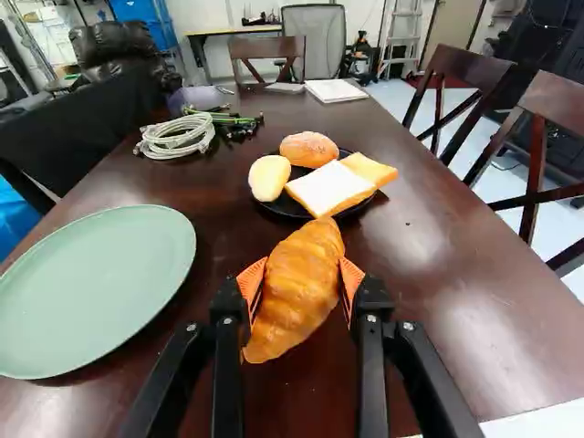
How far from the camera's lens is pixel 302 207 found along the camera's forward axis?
36.9cm

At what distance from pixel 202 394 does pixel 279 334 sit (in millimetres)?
123

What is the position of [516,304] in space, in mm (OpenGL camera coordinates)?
(258, -90, -254)

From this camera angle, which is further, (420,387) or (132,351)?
(132,351)

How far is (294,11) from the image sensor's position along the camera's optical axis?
151.0cm

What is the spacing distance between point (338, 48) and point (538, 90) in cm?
158.3

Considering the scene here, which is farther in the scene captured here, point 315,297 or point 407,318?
point 407,318

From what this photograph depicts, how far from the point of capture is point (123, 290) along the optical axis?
270 mm

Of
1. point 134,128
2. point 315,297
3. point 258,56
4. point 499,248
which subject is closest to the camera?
point 315,297

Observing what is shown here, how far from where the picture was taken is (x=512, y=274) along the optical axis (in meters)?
0.283

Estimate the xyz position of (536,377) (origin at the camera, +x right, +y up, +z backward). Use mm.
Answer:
(230, -145, -202)

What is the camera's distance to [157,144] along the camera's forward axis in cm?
52.4

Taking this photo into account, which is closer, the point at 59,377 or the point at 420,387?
the point at 420,387

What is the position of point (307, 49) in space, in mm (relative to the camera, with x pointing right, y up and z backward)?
(52, 1376, -1652)

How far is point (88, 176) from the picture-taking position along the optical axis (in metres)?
0.470

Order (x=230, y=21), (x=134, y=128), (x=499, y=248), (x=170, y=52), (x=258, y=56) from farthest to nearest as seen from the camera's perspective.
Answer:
(x=230, y=21), (x=170, y=52), (x=258, y=56), (x=134, y=128), (x=499, y=248)

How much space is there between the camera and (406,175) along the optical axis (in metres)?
0.449

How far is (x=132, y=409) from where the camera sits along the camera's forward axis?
8.2cm

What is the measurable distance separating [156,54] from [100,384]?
3.144 meters

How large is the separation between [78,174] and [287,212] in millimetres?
571

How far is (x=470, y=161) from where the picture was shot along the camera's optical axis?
1997 mm

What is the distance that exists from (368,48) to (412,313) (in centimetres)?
468.0

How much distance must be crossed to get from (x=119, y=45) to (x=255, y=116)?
8.083 feet
